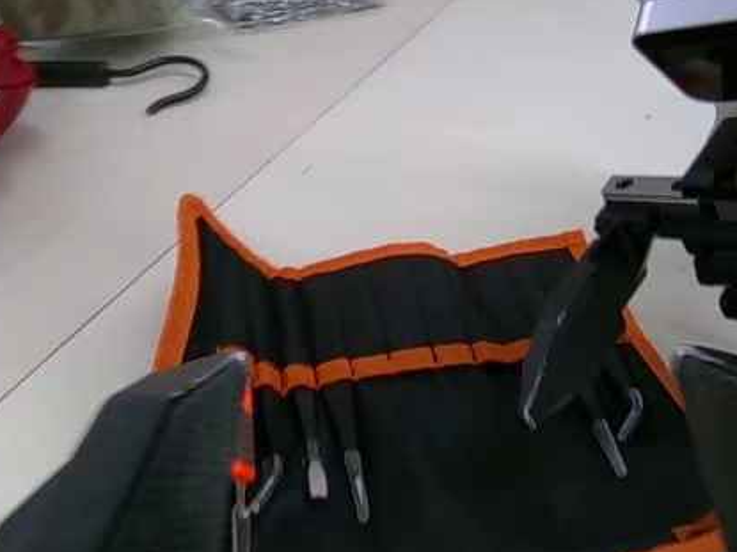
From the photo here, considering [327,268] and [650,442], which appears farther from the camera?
[327,268]

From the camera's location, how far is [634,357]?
271 mm

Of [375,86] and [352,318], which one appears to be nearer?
[352,318]

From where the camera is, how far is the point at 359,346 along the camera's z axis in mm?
279

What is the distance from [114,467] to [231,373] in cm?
2.7

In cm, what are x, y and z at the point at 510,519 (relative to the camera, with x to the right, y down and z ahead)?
(4.5, 7.8, 21.9)

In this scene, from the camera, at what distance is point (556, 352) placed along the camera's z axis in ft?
0.666

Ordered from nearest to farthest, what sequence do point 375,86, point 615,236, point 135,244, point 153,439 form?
point 153,439 < point 615,236 < point 135,244 < point 375,86

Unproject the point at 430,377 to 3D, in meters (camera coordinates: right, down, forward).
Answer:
(0.024, 0.039, 0.268)

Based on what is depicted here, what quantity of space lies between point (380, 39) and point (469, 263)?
285 mm

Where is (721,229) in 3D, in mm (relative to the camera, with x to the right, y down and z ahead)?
(104, -14, 202)

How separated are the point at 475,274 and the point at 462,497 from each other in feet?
0.388

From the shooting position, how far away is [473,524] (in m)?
0.217

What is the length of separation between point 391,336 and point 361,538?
0.293 ft

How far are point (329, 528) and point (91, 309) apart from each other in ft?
0.492

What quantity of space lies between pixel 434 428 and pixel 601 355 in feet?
0.218

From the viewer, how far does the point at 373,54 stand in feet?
1.714

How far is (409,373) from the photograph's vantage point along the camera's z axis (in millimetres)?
269

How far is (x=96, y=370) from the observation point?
27.6 cm

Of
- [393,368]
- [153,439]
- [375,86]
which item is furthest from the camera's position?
[375,86]

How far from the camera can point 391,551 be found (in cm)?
21.2

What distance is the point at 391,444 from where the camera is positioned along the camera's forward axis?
0.244 m

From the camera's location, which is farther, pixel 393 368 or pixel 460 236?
pixel 460 236
